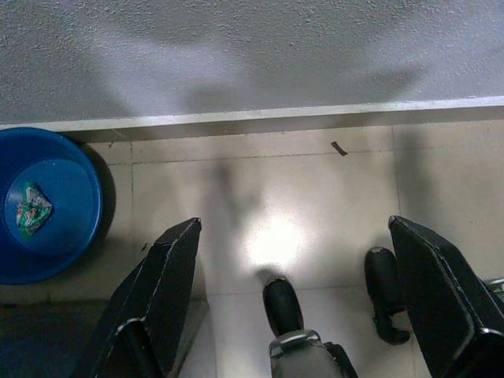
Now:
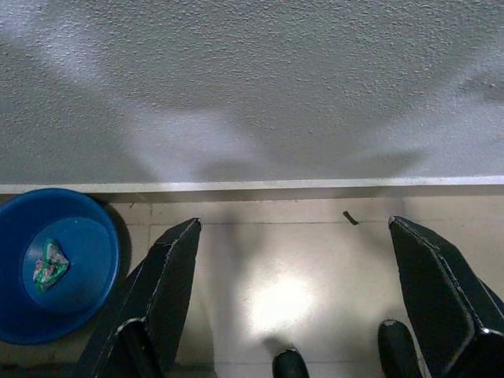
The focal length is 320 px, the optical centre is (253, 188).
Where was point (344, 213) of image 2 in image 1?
[332, 143]
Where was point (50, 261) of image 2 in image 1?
[31, 204]
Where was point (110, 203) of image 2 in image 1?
[88, 143]
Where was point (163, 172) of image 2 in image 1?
[140, 106]
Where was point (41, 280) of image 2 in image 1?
[25, 224]
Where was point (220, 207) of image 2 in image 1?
[204, 142]
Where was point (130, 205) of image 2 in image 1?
[109, 144]
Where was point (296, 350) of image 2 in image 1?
[285, 279]
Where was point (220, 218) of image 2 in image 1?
[205, 154]
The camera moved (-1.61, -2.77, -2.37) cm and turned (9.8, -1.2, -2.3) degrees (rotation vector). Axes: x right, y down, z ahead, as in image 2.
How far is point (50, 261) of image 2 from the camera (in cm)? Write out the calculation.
In image 1: (31, 204)
Lens distortion: small
Without the rotation = (31, 204) rotated by (-9.8, 1.2, 2.3) degrees = (35, 250)
Parallax in x = 35 - 50 = -15 px
Pixels from centre = 35 - 253 = -218 px
Depth = (focal length × move right - pixels from centre × move ahead) / parallax = (320 × (-1.61) - (-218) × (-2.37)) / (-15) = (-515.2 - 516.66) / (-15) = -1031.86 / (-15) = 68.8 cm
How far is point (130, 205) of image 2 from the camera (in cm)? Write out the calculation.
In image 1: (109, 144)
Lens distortion: small
Without the rotation = (109, 144) rotated by (-9.8, 1.2, 2.3) degrees = (119, 194)
Parallax in x = 119 - 130 = -11 px
Pixels from centre = 119 - 253 = -134 px
Depth = (focal length × move right - pixels from centre × move ahead) / parallax = (320 × (-1.61) - (-134) × (-2.37)) / (-11) = (-515.2 - 317.58) / (-11) = -832.78 / (-11) = 75.7 cm
